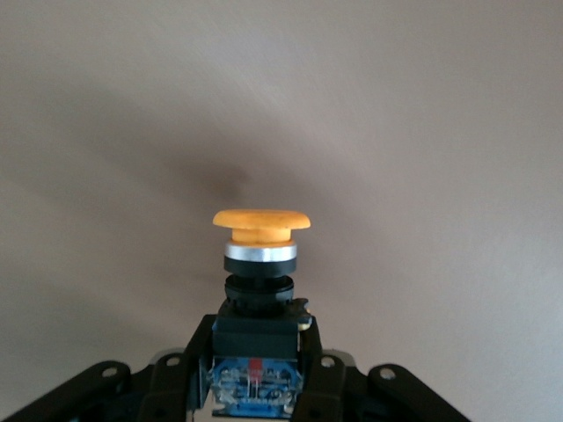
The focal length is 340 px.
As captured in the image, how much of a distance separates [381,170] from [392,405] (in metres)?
0.17

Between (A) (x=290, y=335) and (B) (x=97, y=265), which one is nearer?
(A) (x=290, y=335)

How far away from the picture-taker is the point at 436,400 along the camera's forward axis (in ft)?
0.32

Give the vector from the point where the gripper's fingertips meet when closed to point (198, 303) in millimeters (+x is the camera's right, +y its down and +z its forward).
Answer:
(-53, 9, 92)

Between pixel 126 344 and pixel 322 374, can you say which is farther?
pixel 126 344

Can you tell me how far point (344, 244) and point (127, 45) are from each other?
194 mm

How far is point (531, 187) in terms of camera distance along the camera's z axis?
0.26 m

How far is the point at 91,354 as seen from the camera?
0.848 feet

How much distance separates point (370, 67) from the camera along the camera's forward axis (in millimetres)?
221

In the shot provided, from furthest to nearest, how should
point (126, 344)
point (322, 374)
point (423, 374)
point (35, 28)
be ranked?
point (423, 374) > point (126, 344) > point (35, 28) > point (322, 374)

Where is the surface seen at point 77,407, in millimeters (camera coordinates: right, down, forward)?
(-58, 55, 95)

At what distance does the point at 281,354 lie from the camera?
0.13 metres

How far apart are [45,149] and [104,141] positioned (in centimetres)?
3.7

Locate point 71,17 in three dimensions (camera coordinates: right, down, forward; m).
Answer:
(-0.124, -0.114, 0.197)

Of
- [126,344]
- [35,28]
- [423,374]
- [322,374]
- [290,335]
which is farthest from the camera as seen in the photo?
[423,374]

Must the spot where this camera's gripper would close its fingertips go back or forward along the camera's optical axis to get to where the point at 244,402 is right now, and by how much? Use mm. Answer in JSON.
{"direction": "back", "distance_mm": 31}

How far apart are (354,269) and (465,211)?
0.10 meters

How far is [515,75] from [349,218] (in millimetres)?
149

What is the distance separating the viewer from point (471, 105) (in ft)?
0.77

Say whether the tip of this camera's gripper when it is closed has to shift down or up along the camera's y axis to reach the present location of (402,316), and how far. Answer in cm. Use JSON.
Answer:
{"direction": "down", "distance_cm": 2.5}

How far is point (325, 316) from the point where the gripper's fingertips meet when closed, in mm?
116

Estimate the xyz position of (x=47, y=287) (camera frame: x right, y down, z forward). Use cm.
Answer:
(-16.8, 5.3, 24.0)

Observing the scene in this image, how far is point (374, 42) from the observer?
0.710ft

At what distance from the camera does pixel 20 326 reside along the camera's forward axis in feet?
0.81

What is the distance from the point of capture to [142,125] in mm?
217

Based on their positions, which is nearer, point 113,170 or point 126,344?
point 113,170

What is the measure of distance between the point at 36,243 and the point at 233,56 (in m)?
0.18
